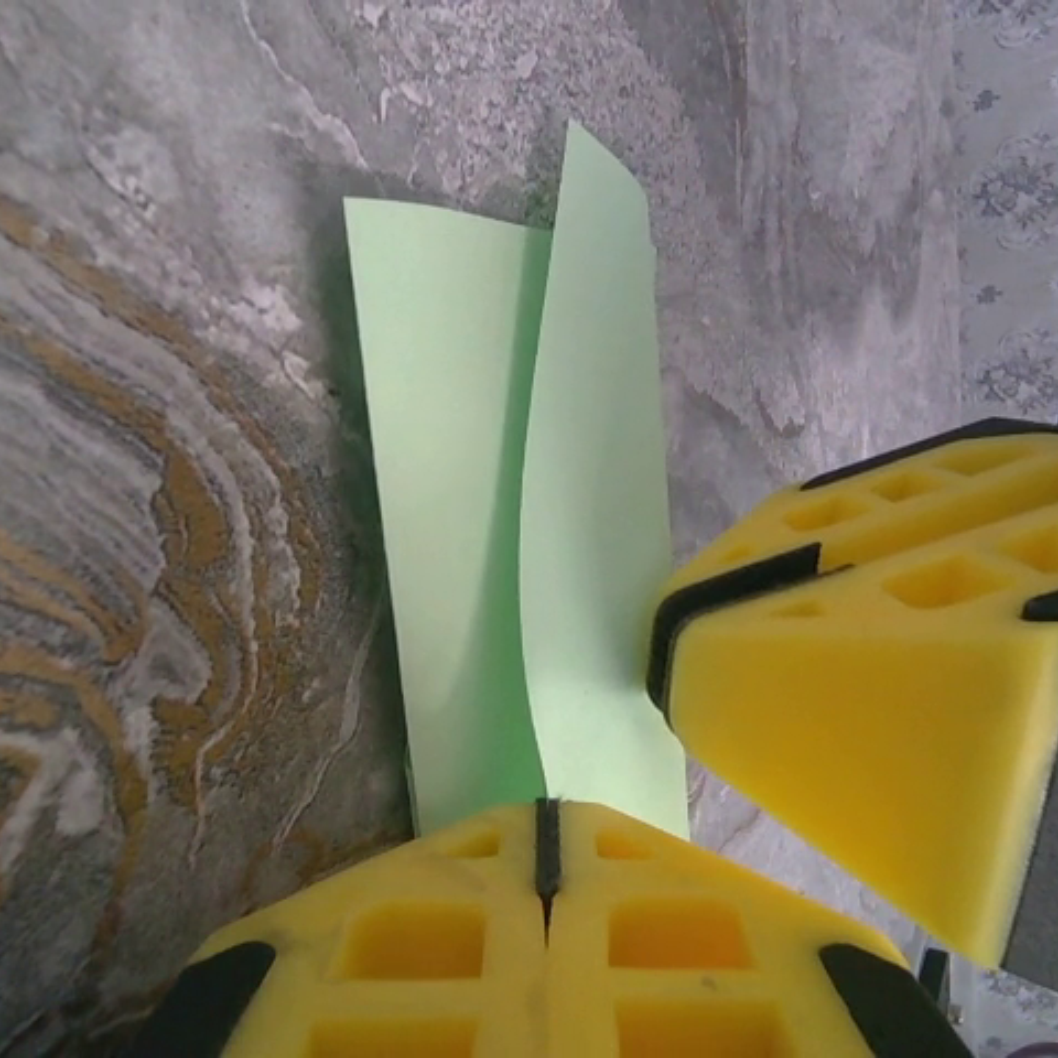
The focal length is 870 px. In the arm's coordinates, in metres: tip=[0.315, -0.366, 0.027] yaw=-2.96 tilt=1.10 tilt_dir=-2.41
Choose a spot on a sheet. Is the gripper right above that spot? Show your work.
Sheet: at (479, 486)
Where the gripper would land: (448, 836)
Gap right in the picture ~ -0.002 m
Gap up in the picture ~ 0.040 m
Picture right, in the arm's axes = (cos(yaw), sin(yaw)) = (cos(-2.96), sin(-2.96)) = (-0.984, -0.181)
Picture up, in the arm's axes = (-sin(yaw), cos(yaw)) = (0.181, -0.984)
Move = gap right * picture right + gap up * picture up = -0.002 * (-0.984, -0.181) + 0.040 * (0.181, -0.984) = (0.009, -0.039) m
Target = tip + move = (0.315, -0.366) + (0.009, -0.039) = (0.324, -0.405) m
Distance to move = sqrt(0.009**2 + (-0.039)**2) = 0.040 m
Lined up (within 0.02 m)? 0.040 >= 0.02, so no
